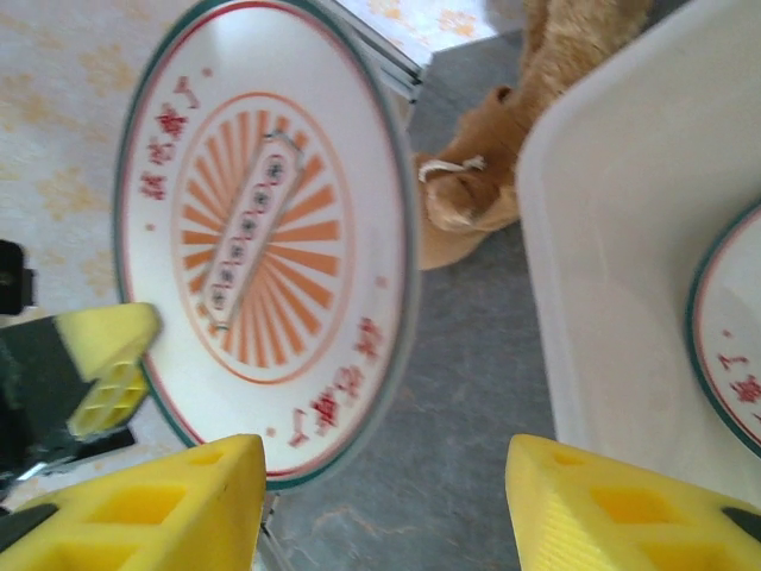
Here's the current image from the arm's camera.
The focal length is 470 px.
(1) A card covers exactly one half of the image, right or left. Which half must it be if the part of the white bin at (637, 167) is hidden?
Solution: Right.
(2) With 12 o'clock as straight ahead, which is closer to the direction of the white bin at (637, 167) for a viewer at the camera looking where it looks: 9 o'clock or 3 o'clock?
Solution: 3 o'clock.
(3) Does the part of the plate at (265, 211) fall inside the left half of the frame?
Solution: Yes.
